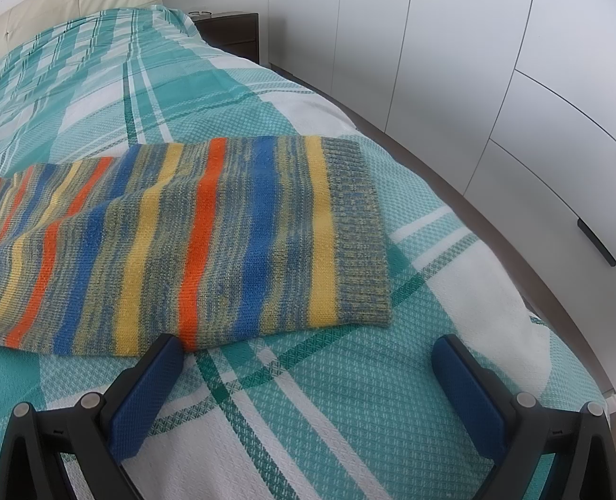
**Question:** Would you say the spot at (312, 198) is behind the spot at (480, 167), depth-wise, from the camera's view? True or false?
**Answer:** false

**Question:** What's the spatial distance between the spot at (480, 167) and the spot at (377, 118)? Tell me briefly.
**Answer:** About 44.3 centimetres, straight-line.

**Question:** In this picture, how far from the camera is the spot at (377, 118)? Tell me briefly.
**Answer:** That's 96.1 centimetres.

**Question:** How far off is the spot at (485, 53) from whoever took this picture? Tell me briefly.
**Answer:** I'd estimate 49.1 centimetres.

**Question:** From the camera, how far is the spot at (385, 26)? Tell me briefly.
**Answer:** It's roughly 71.8 centimetres from the lens.

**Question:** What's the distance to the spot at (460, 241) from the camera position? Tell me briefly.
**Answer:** The camera is 11.8 centimetres from the spot at (460, 241).

